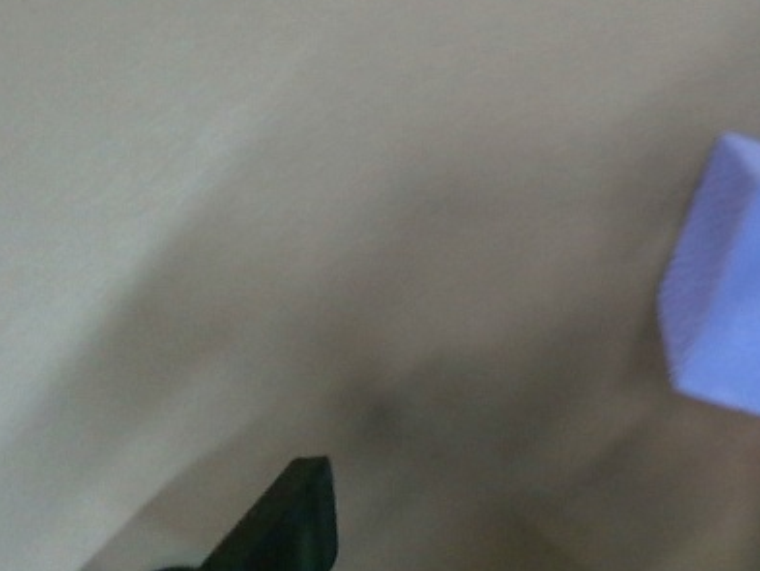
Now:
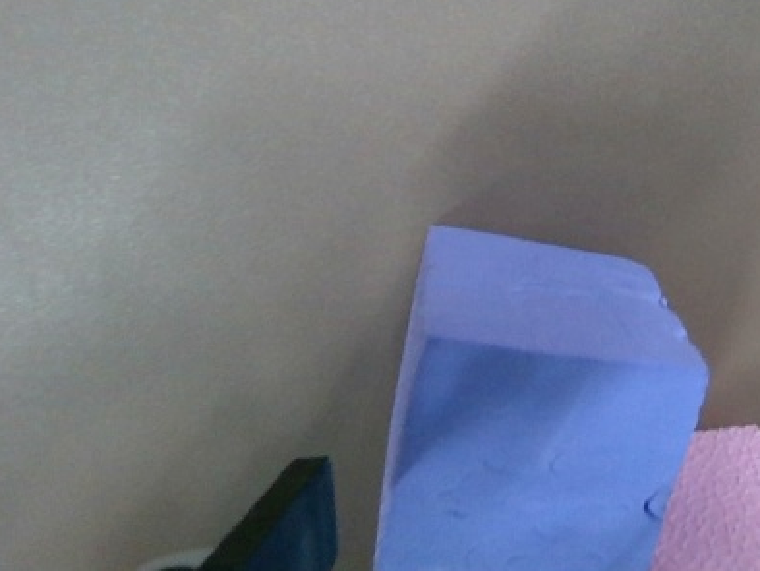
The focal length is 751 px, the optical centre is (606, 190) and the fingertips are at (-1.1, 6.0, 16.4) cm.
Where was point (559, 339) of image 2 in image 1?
out of view
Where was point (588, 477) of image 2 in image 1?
out of view
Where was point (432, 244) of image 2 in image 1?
[729, 142]
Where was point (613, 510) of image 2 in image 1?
out of view
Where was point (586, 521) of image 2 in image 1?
out of view
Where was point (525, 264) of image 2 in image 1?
out of view
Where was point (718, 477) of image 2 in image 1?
out of view
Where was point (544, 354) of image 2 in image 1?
out of view
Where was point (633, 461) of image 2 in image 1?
out of view
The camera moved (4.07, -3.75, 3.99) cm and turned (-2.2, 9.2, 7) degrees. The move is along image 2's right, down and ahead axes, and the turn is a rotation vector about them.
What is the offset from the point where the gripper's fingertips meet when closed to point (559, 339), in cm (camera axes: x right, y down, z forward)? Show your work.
In image 1: out of view, so can't triangulate
Depth ~ 14.7 cm
Right of the camera = (x - centre x) * depth / focal length = (559 - 606) * 14.7 / 751 = -0.9 cm
Down from the camera = (y - centre y) * depth / focal length = (339 - 190) * 14.7 / 751 = 2.9 cm
Offset = (right, down, depth) - fingertips = (-0.9, 2.9, 14.7) - (-1.1, 6.0, 16.4) = (0.2, -3.1, -1.7) cm
Between the fingers? no
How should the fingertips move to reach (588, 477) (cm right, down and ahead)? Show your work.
In image 1: out of view, so can't triangulate
Depth ~ 15.1 cm
Right of the camera = (x - centre x) * depth / focal length = (588 - 606) * 15.1 / 751 = -0.4 cm
Down from the camera = (y - centre y) * depth / focal length = (477 - 190) * 15.1 / 751 = 5.8 cm
Offset = (right, down, depth) - fingertips = (-0.4, 5.8, 15.1) - (-1.1, 6.0, 16.4) = (0.7, -0.2, -1.3) cm
Between the fingers? yes
